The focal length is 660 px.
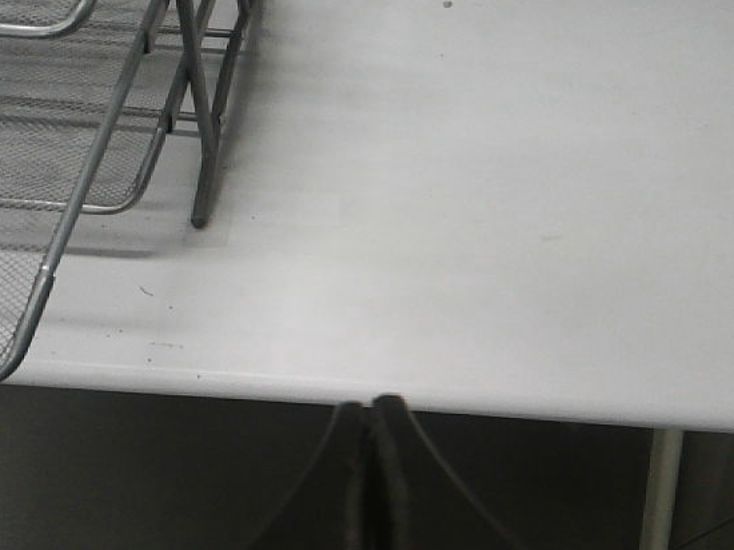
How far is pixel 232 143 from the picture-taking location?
19.78 inches

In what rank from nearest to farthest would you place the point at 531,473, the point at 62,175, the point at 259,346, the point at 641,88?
the point at 259,346
the point at 62,175
the point at 641,88
the point at 531,473

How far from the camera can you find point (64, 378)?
15.57 inches

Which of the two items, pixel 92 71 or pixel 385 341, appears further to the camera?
pixel 92 71

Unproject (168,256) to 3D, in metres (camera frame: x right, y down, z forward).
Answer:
(-0.133, -0.012, 0.442)

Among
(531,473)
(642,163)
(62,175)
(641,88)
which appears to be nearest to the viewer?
(62,175)

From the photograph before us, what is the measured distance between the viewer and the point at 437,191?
0.48 m

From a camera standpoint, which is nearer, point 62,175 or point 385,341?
point 385,341

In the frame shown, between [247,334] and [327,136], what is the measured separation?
18.1 cm

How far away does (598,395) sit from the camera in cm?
39.4

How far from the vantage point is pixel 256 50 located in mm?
565

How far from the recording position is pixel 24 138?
48.6cm

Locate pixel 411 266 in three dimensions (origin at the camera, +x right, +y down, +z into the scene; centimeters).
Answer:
(3.0, -0.6, 44.3)

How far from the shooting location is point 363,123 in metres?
0.52

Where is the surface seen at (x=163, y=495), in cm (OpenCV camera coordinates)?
(-31.0, 33.6, 100.8)

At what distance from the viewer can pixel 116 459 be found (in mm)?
1035

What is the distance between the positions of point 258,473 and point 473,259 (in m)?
0.70

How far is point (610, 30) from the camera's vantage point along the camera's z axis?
592mm

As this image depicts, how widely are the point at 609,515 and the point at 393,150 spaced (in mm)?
741

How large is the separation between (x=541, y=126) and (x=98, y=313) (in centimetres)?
35.5

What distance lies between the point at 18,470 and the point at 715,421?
3.308ft

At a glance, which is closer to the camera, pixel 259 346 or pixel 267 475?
pixel 259 346

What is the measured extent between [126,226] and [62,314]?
0.246 ft
